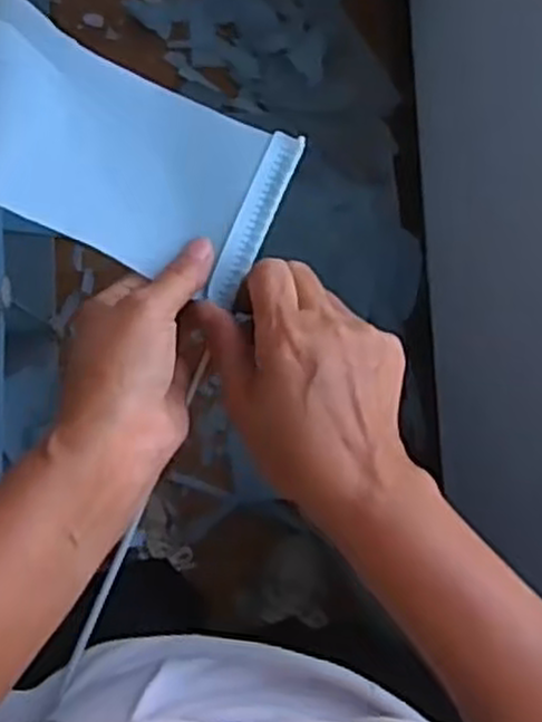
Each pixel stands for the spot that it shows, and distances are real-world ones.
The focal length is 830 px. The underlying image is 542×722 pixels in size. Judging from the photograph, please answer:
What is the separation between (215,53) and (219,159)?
1039mm

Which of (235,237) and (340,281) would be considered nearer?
(235,237)

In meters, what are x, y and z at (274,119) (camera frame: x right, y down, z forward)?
(0.007, -0.411, 1.364)

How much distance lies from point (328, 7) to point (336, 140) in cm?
23.9

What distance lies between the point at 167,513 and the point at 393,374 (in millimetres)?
936

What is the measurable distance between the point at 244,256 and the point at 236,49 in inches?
41.64

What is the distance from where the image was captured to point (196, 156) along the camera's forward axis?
1.325 feet

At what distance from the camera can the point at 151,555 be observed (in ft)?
4.07

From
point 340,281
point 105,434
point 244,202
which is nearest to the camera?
point 105,434

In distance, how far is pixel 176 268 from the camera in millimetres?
399

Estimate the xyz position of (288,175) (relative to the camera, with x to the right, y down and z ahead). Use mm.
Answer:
(9, -95, 415)

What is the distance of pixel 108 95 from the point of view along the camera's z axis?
38.8 cm

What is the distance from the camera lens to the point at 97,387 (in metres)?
0.36

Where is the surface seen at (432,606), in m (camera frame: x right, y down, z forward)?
(0.065, 0.097, 0.374)

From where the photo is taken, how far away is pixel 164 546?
1269mm

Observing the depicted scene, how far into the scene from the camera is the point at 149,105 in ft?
1.29

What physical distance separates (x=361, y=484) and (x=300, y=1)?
1.21m

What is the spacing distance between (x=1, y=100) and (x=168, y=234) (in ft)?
0.34

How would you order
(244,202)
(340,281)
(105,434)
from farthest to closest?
1. (340,281)
2. (244,202)
3. (105,434)

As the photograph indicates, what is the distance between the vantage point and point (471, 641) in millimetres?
366

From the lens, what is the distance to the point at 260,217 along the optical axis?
417mm

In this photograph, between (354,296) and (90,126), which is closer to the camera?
(90,126)

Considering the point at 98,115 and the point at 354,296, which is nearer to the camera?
the point at 98,115
